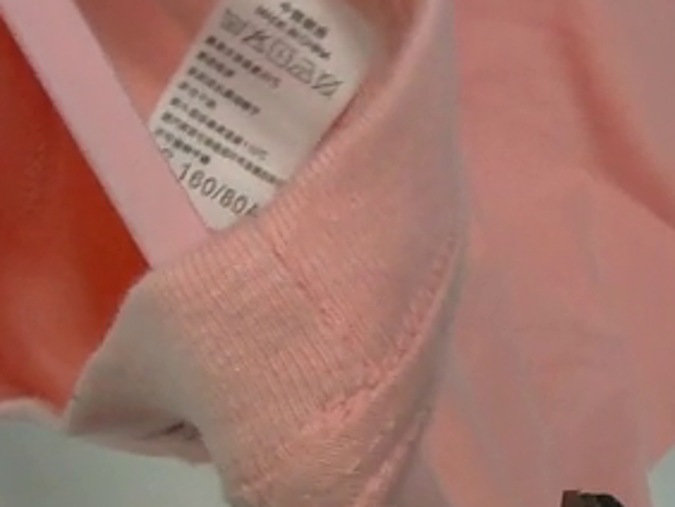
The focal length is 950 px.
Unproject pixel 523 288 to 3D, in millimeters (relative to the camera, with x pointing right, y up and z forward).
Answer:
(90, -17, 453)

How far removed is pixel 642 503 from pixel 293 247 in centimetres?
39.4

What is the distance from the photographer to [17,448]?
0.436m

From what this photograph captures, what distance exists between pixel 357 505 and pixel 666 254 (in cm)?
39.4

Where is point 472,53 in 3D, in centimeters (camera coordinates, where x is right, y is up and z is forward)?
(6.6, 9.6, 46.7)

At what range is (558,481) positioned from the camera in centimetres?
43.3

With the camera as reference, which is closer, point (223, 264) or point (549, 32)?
point (223, 264)

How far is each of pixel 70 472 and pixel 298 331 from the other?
0.367 meters

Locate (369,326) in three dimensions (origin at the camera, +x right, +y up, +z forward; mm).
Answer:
(4, -8, 103)

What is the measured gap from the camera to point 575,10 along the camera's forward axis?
47.1cm

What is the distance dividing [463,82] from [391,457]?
1.248 feet

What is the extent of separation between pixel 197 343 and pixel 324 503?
22 millimetres

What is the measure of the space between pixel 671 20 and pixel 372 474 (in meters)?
0.429

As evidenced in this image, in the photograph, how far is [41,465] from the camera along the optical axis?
43.6 cm

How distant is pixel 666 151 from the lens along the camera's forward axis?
465 mm

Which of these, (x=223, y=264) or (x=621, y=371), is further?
(x=621, y=371)

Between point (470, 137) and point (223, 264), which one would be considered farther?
point (470, 137)

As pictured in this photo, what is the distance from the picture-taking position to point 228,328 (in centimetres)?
10.0

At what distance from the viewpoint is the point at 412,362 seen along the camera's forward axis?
0.347 ft

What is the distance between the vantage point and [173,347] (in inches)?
4.00

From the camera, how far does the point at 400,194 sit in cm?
10.8
